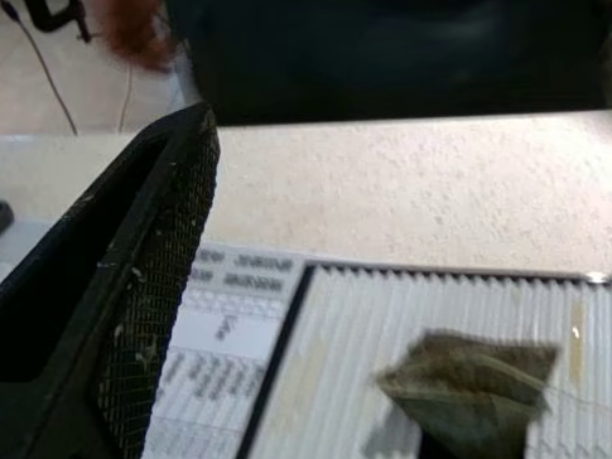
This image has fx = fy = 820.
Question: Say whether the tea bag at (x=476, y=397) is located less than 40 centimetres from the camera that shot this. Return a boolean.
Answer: true

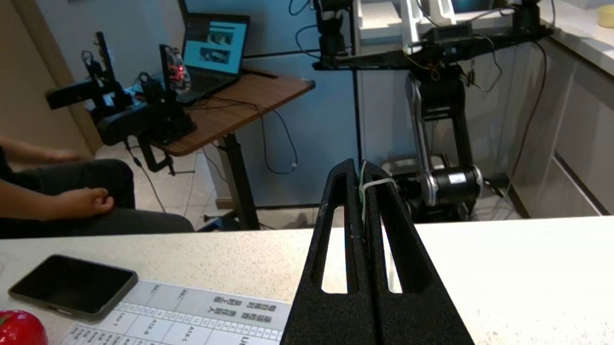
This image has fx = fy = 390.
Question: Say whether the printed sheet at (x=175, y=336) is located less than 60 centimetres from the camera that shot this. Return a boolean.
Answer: true

